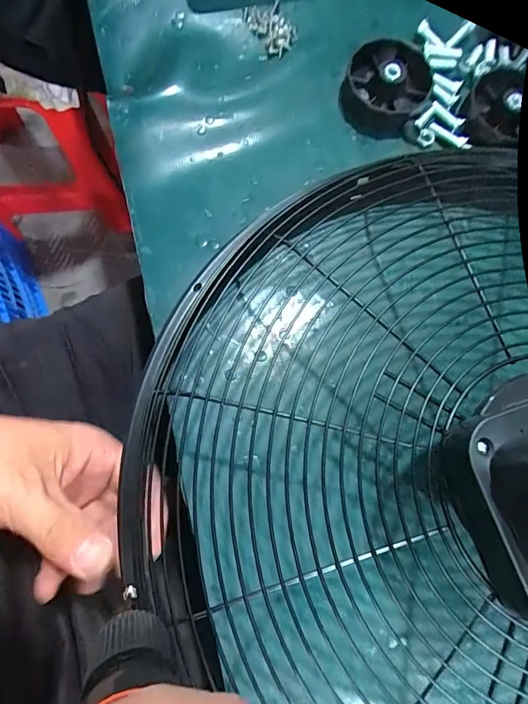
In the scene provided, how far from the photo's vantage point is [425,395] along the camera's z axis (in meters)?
0.22

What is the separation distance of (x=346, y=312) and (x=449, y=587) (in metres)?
0.17

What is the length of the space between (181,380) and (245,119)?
21.7cm

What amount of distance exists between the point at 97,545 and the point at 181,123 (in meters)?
0.31

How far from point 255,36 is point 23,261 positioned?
0.88m

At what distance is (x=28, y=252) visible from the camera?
1031 millimetres

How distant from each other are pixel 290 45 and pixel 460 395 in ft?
1.10

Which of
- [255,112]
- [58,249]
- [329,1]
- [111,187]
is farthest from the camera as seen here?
[58,249]

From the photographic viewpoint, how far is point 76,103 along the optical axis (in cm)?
71.1

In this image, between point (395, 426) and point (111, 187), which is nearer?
point (395, 426)

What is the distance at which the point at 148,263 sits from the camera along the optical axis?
311 mm

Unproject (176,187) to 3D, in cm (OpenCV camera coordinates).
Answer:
(-6.5, -12.2, 31.6)

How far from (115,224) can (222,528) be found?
0.92 meters

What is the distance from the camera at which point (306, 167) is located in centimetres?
34.0

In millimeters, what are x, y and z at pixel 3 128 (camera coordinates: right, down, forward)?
(-623, -535, 1023)

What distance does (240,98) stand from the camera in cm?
35.2

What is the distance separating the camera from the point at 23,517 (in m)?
0.22

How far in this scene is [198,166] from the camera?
12.16 inches

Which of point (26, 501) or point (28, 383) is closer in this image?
point (26, 501)

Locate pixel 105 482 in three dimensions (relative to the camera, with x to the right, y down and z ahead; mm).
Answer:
(-102, 84, 275)

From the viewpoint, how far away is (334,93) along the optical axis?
0.36 meters

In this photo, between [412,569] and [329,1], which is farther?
[329,1]

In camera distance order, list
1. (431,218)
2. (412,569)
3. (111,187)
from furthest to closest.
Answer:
1. (111,187)
2. (431,218)
3. (412,569)
